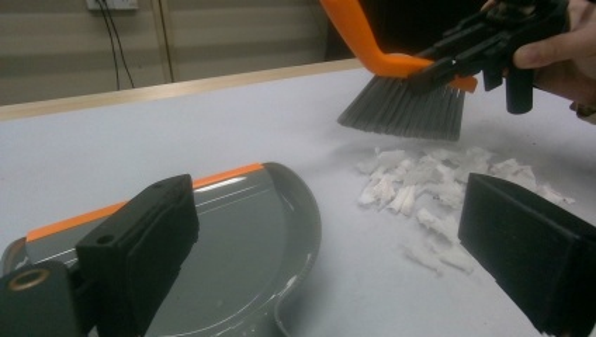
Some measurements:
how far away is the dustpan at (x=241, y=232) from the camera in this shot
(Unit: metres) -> Approx. 0.22 metres
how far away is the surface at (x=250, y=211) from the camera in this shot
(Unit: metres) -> Approx. 0.24 metres
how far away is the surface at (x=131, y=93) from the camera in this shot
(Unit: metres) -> Approx. 0.45 metres
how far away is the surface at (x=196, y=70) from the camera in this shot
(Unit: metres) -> Approx. 1.47 metres
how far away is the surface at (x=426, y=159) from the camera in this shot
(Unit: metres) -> Approx. 0.32 metres
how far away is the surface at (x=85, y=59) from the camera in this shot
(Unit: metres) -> Approx. 1.17 metres
